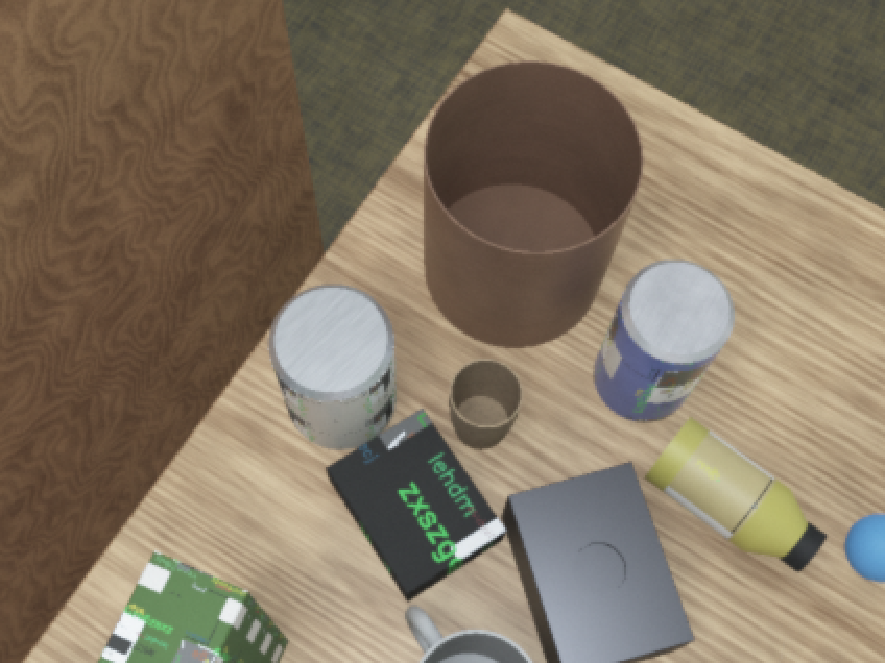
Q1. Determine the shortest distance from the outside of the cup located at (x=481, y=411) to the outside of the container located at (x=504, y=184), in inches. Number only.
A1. 1.3

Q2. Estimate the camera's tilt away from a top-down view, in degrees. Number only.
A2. 22

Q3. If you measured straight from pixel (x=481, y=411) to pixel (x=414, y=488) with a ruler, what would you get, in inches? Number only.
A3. 3.1

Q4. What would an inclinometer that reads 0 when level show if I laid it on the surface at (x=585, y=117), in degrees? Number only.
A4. 90

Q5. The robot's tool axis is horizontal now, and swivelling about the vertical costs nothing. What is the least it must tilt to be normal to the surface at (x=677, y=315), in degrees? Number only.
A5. 90

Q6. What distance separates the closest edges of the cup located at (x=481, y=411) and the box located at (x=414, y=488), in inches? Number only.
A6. 0.4

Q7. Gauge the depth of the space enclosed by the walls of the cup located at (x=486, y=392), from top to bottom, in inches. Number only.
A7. 2.3

